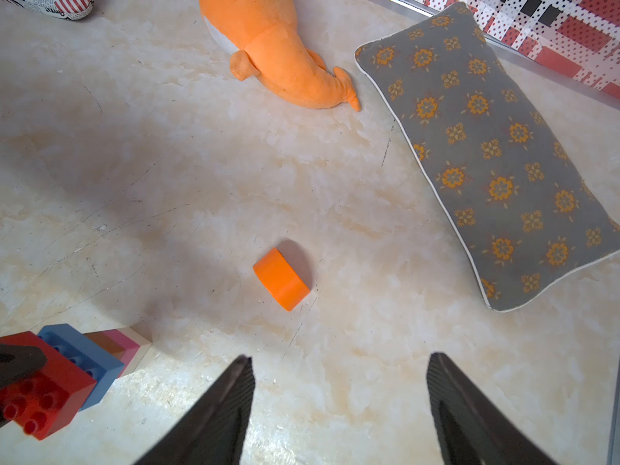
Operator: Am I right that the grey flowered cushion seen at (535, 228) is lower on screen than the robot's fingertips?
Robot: No.
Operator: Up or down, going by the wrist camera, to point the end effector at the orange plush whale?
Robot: Up.
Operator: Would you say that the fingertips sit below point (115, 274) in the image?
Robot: Yes.
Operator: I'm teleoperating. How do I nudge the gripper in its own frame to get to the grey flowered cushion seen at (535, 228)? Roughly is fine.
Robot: Right: 21 cm; down: 4 cm; forward: 19 cm.
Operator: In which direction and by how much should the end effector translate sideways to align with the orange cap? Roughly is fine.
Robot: Left: 6 cm.
